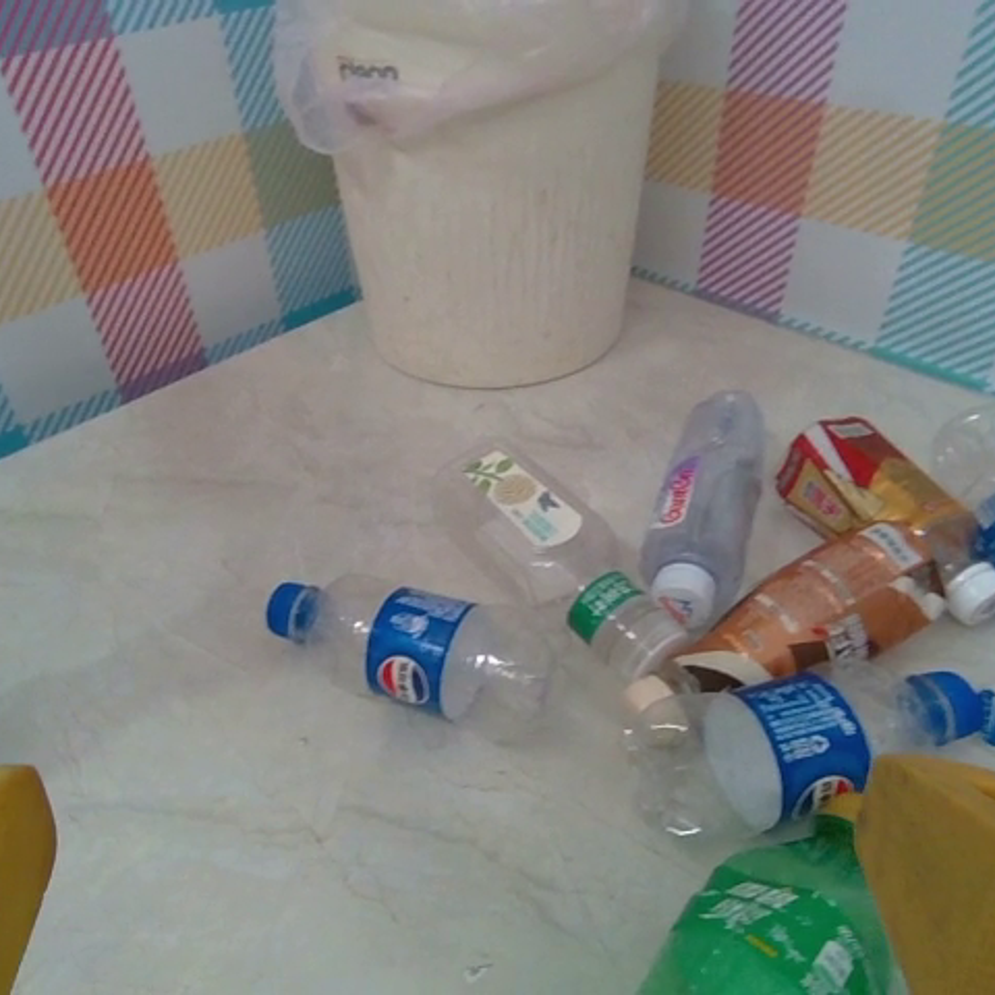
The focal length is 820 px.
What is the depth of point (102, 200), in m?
0.645
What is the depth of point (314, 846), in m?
0.362
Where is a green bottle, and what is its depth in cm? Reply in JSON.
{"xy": [784, 917], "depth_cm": 26.6}
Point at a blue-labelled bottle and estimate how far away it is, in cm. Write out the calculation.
Pixel: (461, 662)
Endpoints: (397, 701), (421, 592)
Apparent span = √((421 - 397)² + (701 - 592)²) = 112 px
Physical span ≈ 5.3 cm
Distance from the camera = focal length · physical span / apparent span = 820 · 5.3 / 112 = 38.8 cm
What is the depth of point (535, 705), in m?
0.367
